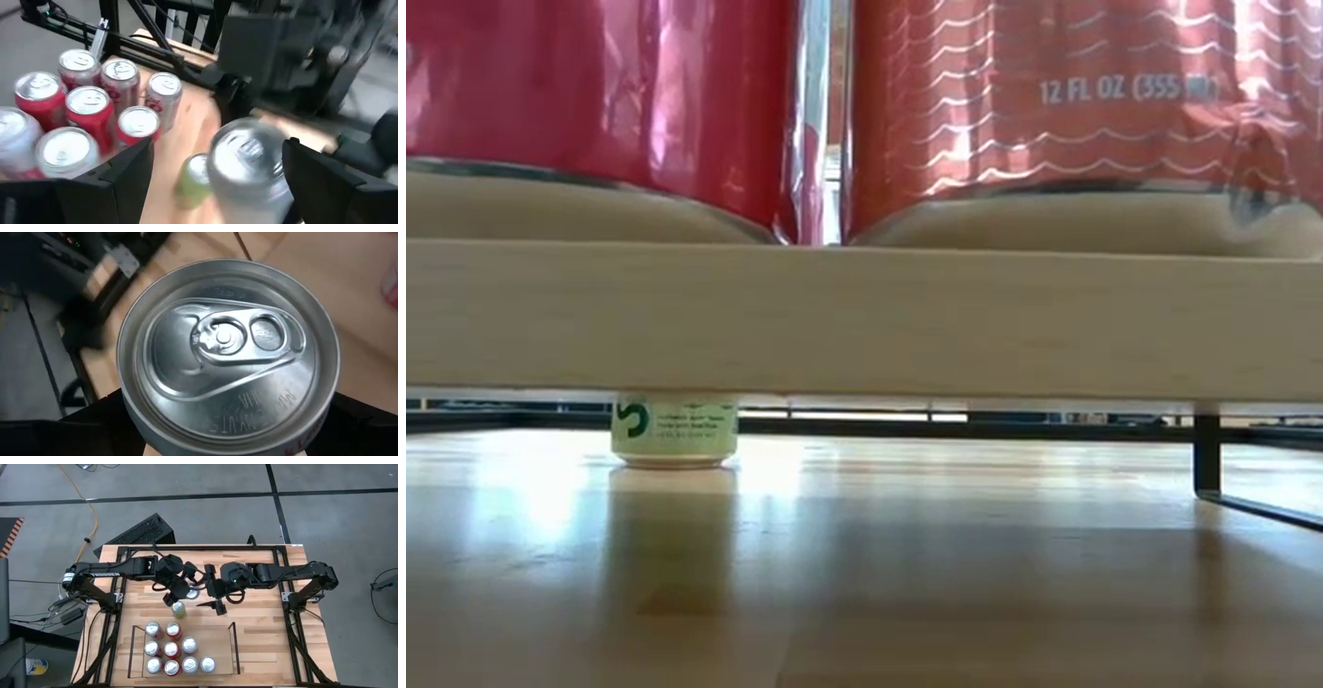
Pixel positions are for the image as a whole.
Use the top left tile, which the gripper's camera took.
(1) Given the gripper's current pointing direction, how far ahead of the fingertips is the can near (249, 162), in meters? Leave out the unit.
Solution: 0.02
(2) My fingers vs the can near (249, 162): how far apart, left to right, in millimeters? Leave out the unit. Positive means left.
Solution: -22
